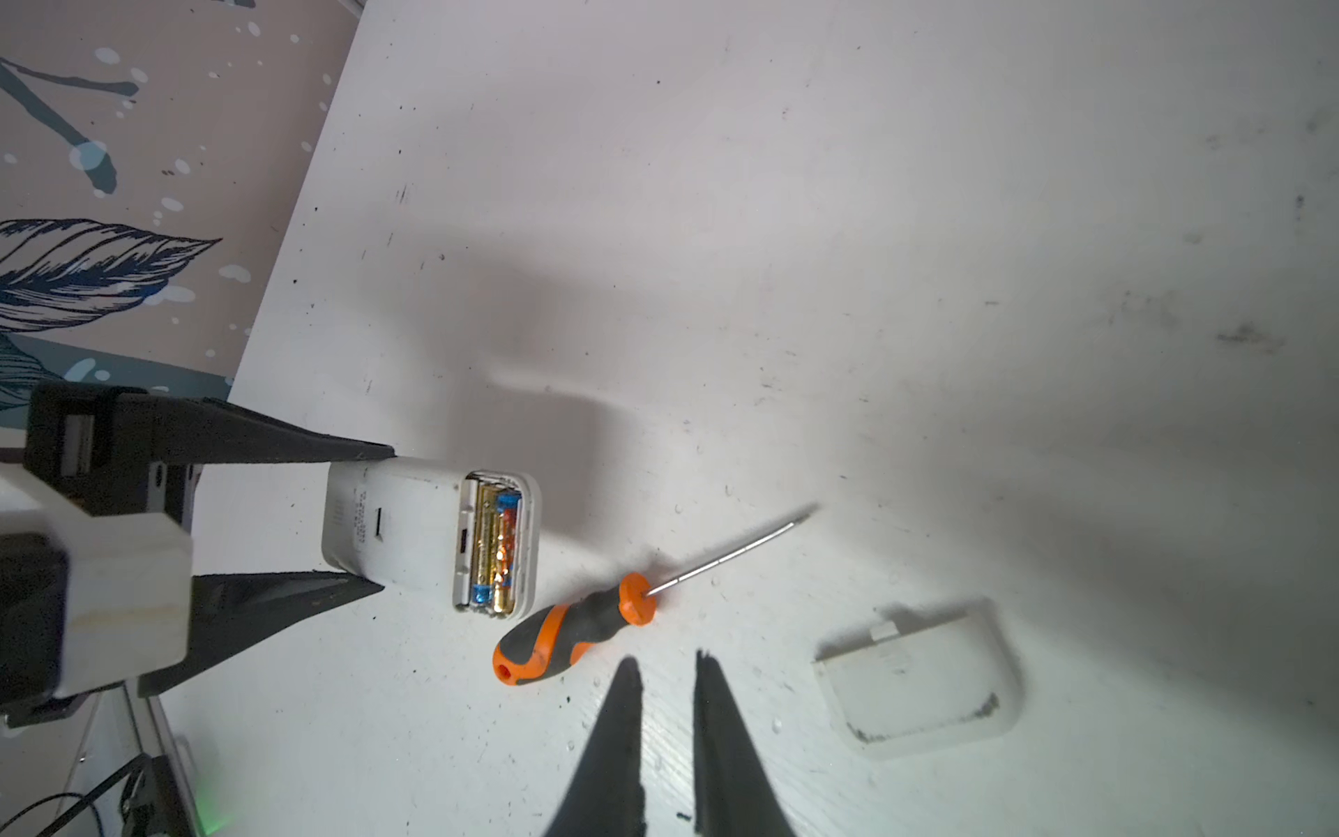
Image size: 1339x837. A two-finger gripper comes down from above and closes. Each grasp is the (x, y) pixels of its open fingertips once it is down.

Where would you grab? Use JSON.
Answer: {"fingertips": [[865, 586], [958, 790]]}

